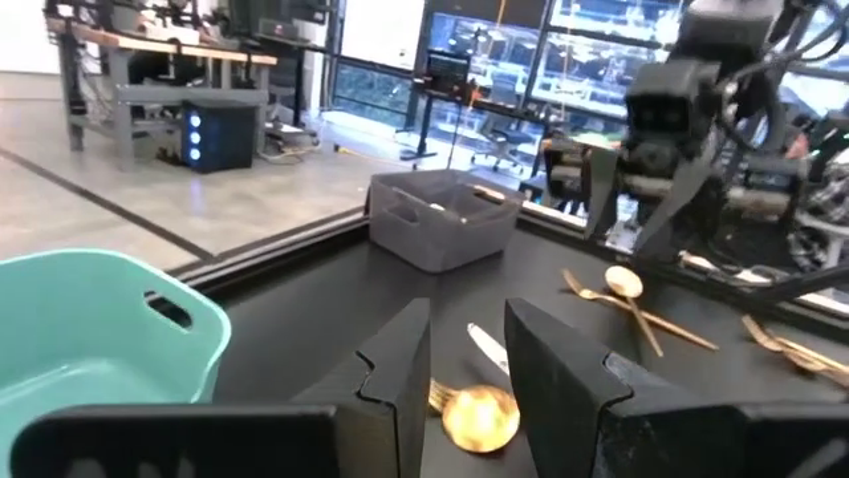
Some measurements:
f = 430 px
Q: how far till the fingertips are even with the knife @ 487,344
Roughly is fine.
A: 22 cm
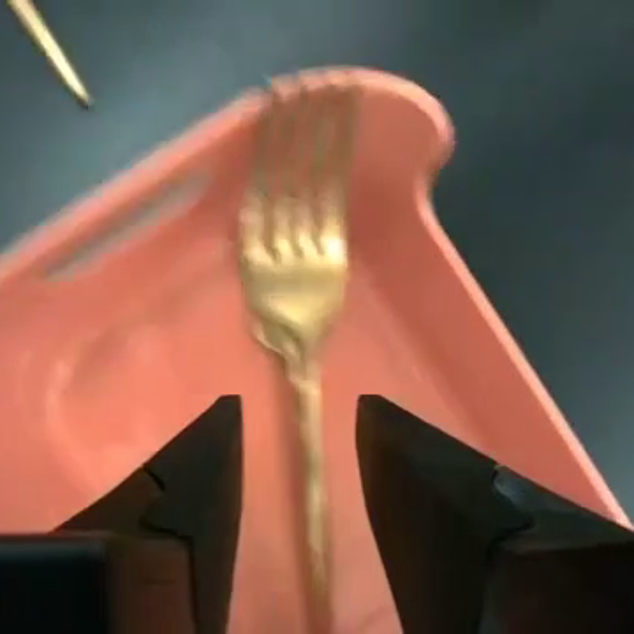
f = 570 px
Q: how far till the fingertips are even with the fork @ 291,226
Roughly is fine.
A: 6 cm
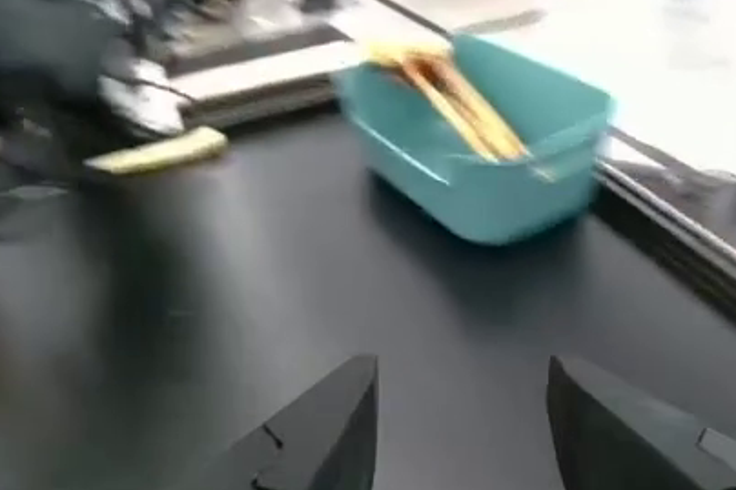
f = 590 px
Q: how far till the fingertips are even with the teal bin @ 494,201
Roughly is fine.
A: 29 cm
